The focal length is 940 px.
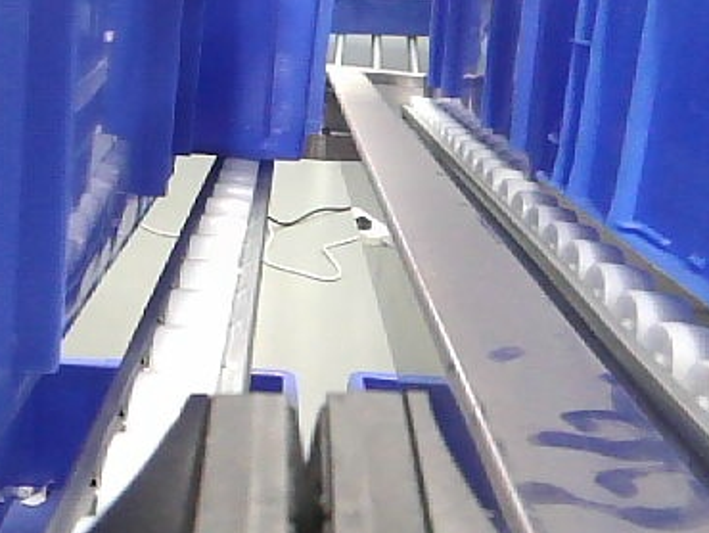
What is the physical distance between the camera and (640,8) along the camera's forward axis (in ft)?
1.45

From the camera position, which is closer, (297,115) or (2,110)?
(2,110)

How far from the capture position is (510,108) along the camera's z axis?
25.75 inches

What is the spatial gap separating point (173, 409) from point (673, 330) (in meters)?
0.19

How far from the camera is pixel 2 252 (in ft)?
0.70

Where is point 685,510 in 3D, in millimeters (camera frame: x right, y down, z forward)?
(82, 60, 252)

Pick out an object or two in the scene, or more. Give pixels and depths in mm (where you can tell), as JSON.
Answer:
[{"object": "pale cable", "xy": [336, 277]}, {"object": "roller track", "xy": [656, 330], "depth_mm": 377}]

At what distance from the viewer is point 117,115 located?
32.6 centimetres

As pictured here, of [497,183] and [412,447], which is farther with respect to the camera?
[497,183]

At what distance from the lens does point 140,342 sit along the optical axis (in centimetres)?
34.5

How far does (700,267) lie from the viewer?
1.255ft

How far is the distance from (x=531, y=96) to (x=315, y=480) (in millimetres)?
540

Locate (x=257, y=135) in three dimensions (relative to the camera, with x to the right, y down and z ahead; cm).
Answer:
(-6.3, -8.6, 61.4)

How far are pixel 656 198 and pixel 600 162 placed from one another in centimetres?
5.1

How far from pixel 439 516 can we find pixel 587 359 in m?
0.28

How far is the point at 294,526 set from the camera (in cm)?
8.5

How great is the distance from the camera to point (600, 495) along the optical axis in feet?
0.82

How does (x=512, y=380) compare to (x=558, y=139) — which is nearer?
(x=512, y=380)
